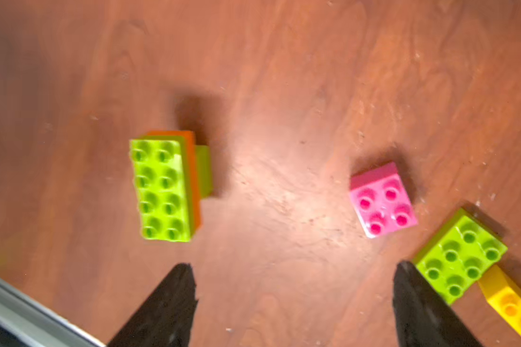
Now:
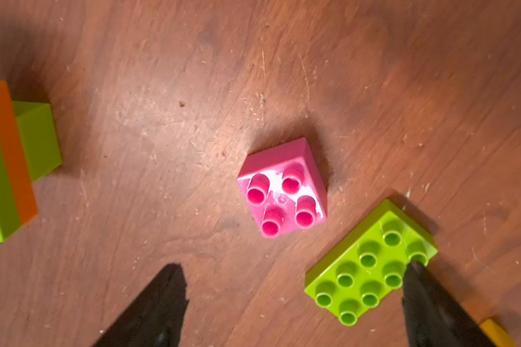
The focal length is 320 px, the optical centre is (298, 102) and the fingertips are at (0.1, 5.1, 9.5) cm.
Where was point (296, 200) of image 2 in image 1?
[395, 206]
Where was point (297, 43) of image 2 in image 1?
[386, 94]
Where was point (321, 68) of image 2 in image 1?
[404, 111]
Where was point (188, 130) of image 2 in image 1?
[306, 160]
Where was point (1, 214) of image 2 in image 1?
[190, 221]
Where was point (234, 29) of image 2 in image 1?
[340, 87]
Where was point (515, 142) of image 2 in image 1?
out of view
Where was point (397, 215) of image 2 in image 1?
[471, 219]
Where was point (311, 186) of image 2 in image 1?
[405, 195]
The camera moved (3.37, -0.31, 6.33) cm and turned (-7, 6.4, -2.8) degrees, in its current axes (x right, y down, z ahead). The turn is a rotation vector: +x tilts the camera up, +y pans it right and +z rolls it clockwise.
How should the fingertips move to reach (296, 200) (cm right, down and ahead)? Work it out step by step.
Same point in image 1: (395, 206)
Lens distortion: small
Without the rotation = (395, 206) rotated by (7, -6.4, 2.8) degrees = (351, 166)
Disparity in x = 351 - 296 = 55 px
Pixels from centre = 351 - 298 = 53 px
Depth = (focal length × move right - pixels from centre × move ahead) / disparity = (320 × 3.37 - 53 × 6.33) / 55 = (1078.4 - 335.49) / 55 = 742.91 / 55 = 13.5 cm
Right of the camera ≈ -0.1 cm
Down from the camera ≈ 3.9 cm
From the fingertips = (right, down, depth) - fingertips = (-0.1, 3.9, 13.5) - (0.1, 5.1, 9.5) = (-0.2, -1.2, 4.0) cm
Between the fingers? no
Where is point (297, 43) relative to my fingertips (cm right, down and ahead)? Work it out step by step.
Same point in image 1: (386, 94)
Lens distortion: small
Without the rotation = (386, 94) rotated by (7, -6.4, 2.8) degrees = (350, 59)
Disparity in x = 350 - 297 = 53 px
Pixels from centre = 350 - 298 = 52 px
Depth = (focal length × move right - pixels from centre × move ahead) / disparity = (320 × 3.37 - 52 × 6.33) / 53 = (1078.4 - 329.16) / 53 = 749.24 / 53 = 14.1 cm
Right of the camera ≈ 0.0 cm
Down from the camera ≈ -2.4 cm
From the fingertips = (right, down, depth) - fingertips = (0.0, -2.4, 14.1) - (0.1, 5.1, 9.5) = (-0.1, -7.5, 4.6) cm
Between the fingers? no
